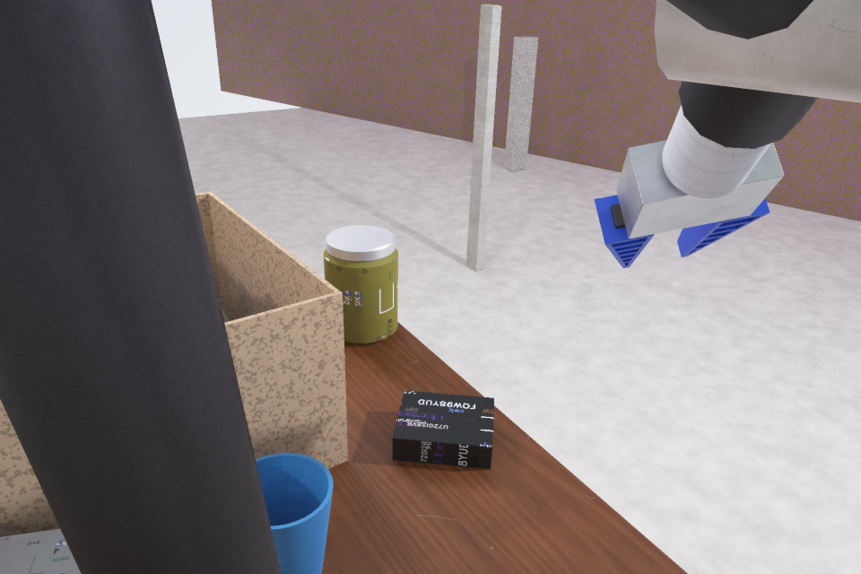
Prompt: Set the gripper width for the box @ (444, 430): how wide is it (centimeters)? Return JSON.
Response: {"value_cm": 8.8}

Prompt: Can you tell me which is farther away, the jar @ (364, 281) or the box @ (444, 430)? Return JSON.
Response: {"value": "jar"}

